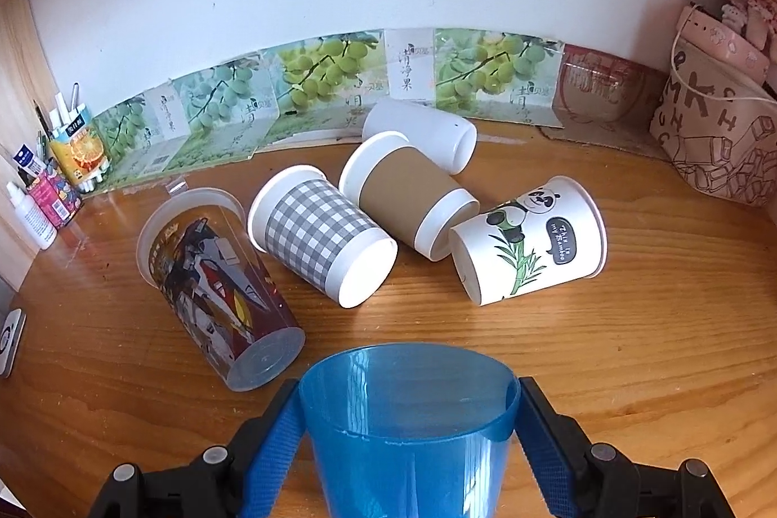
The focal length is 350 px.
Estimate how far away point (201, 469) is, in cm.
6.3
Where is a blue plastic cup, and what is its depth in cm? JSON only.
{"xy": [419, 487], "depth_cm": 8.5}
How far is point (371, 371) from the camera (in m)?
0.12
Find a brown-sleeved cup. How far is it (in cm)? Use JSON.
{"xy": [388, 177], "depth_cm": 22.0}
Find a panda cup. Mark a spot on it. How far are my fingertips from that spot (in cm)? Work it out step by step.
Where the fingertips would meet: at (413, 387), depth ≈ 12.9 cm
Panda cup: at (544, 238), depth ≈ 18.5 cm
Forward = object depth - fingertip depth = 18.5 - 12.9 = 5.6 cm
Right of the fingertips ≈ 7.5 cm
Down from the fingertips ≈ -6.7 cm
Distance = √(forward² + right² + down²) = √(5.6² + 7.5² + (-6.7)²) = 11.5 cm
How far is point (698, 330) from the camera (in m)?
0.21
